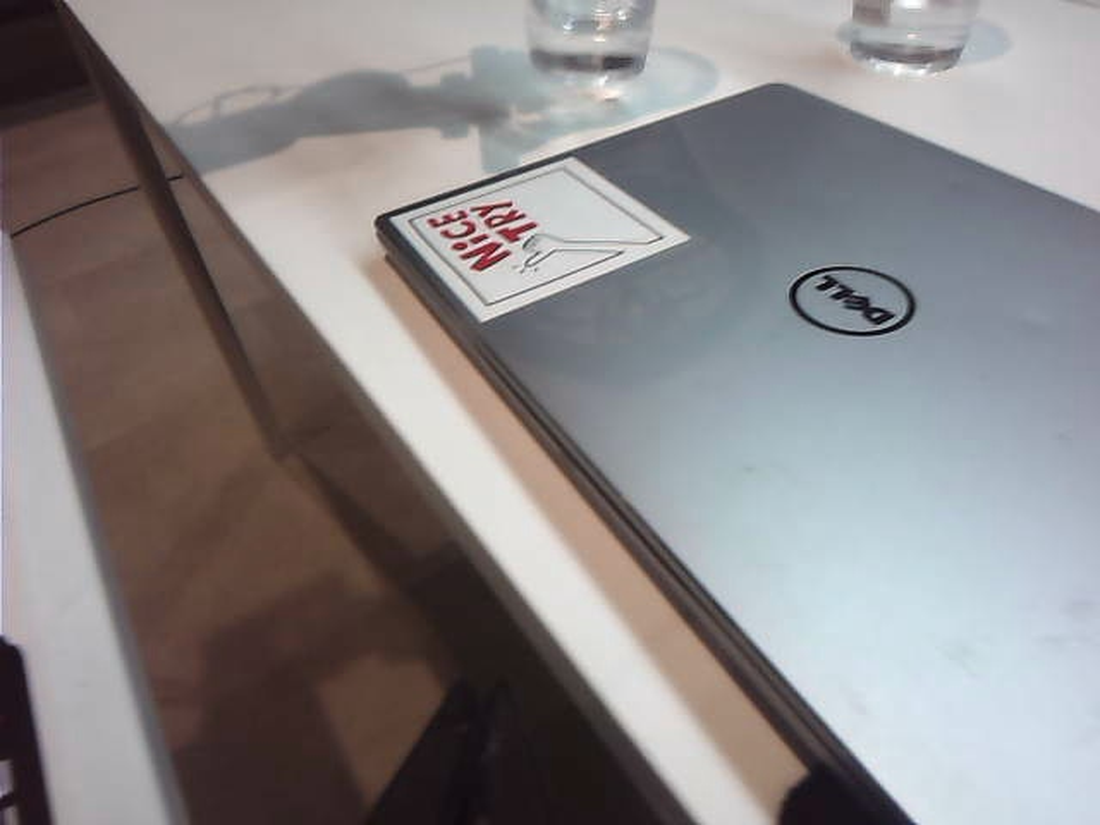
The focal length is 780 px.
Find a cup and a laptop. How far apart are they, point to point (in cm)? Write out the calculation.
Cup: at (899, 35), depth: about 44.5 cm
Laptop: at (796, 334), depth: about 25.2 cm
Offset across the image: about 22.1 cm
Depth offset = 44.5 - 25.2 = 19.3 cm
Straight-line distance = sqrt(offset across the image^2 + depth offset^2) = sqrt(22.1^2 + 19.3^2) = 29.3 cm
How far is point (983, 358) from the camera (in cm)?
23.7
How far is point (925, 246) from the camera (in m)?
0.284
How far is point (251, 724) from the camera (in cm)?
97.9
